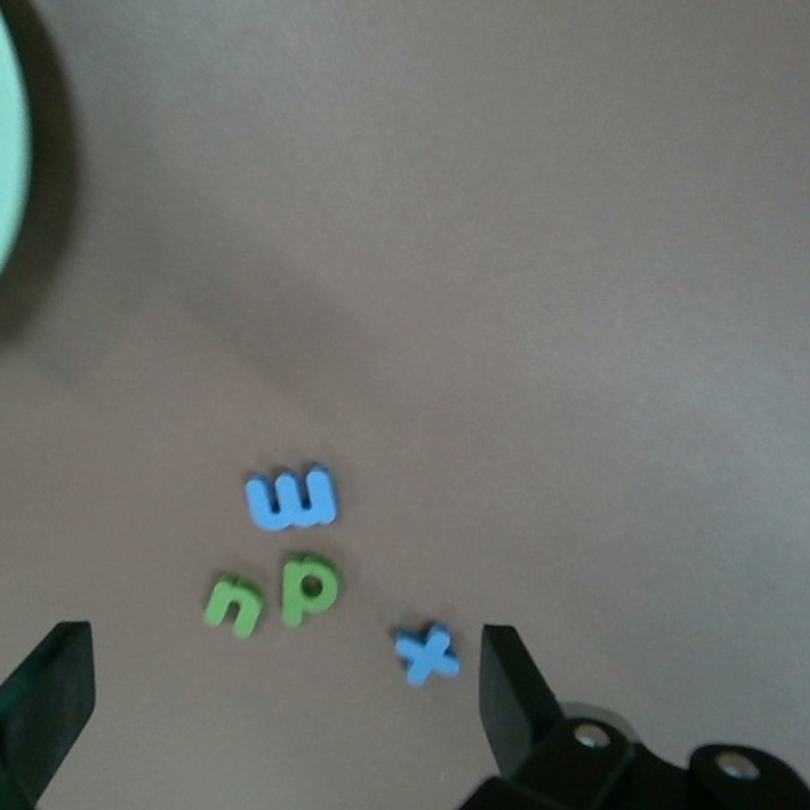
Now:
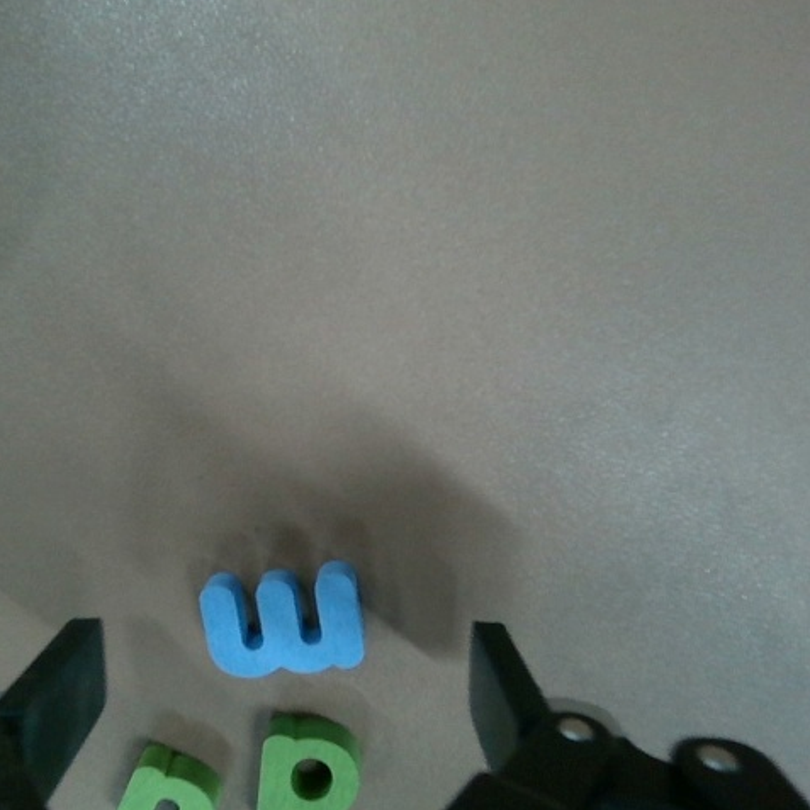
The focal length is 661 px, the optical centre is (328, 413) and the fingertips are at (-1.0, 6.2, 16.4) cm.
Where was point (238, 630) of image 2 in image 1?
[267, 505]
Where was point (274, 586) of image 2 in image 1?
[285, 481]
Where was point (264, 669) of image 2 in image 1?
[281, 526]
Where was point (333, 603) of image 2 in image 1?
[317, 488]
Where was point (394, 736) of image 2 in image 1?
[357, 563]
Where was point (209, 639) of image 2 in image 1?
[251, 511]
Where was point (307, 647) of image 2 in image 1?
[304, 513]
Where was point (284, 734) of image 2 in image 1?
[295, 562]
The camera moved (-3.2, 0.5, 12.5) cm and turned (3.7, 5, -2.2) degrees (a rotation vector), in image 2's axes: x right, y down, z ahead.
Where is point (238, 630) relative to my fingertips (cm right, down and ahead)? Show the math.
In image 1: (267, 505)
Lens distortion: small
Corrected for the turn = (267, 505) rotated by (-3.7, -5, 2.2) degrees = (203, 547)
Disparity in y = 547 - 630 = -83 px
Pixels from centre = 547 - 413 = 134 px
Depth = (focal length * move down - pixels from centre * move ahead) / disparity = (661 * 0.5 - 134 * 12.5) / (-83) = (330.5 - 1675) / (-83) = -1344.5 / (-83) = 16.2 cm
Right of the camera = (x - centre x) * depth / focal length = (238 - 328) * 16.2 / 661 = -2.2 cm
Down from the camera = (y - centre y) * depth / focal length = (630 - 413) * 16.2 / 661 = 5.3 cm
From the fingertips = (right, down, depth) - fingertips = (-2.2, 5.3, 16.2) - (-1.0, 6.2, 16.4) = (-1.2, -0.9, -0.2) cm
Would the fingertips close on that exact spot? yes
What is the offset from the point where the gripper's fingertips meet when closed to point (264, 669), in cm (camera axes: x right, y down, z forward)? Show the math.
In image 1: (281, 526)
Lens distortion: small
Corrected for the turn = (281, 526) rotated by (-3.7, -5, 2.2) degrees = (216, 569)
Disparity in y = 569 - 669 = -100 px
Pixels from centre = 569 - 413 = 156 px
Depth = (focal length * move down - pixels from centre * move ahead) / disparity = (661 * 0.5 - 156 * 12.5) / (-100) = (330.5 - 1950) / (-100) = -1619.5 / (-100) = 16.2 cm
Right of the camera = (x - centre x) * depth / focal length = (264 - 328) * 16.2 / 661 = -1.6 cm
Down from the camera = (y - centre y) * depth / focal length = (669 - 413) * 16.2 / 661 = 6.3 cm
From the fingertips = (right, down, depth) - fingertips = (-1.6, 6.3, 16.2) - (-1.0, 6.2, 16.4) = (-0.6, 0.1, -0.2) cm
Would the fingertips close on that exact spot? yes
